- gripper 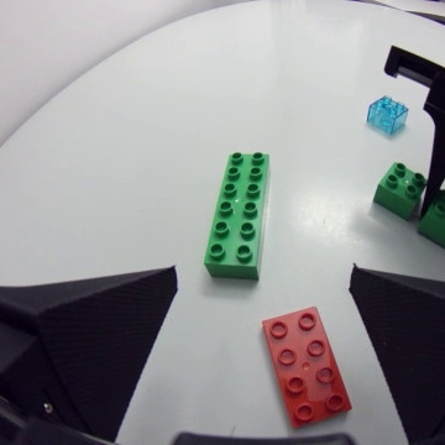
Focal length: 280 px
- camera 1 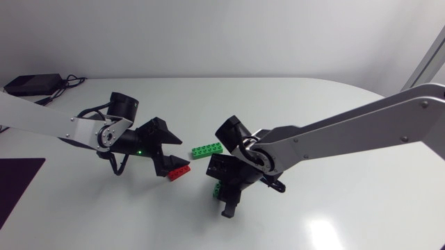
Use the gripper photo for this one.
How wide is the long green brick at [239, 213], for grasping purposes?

About 3.1 cm

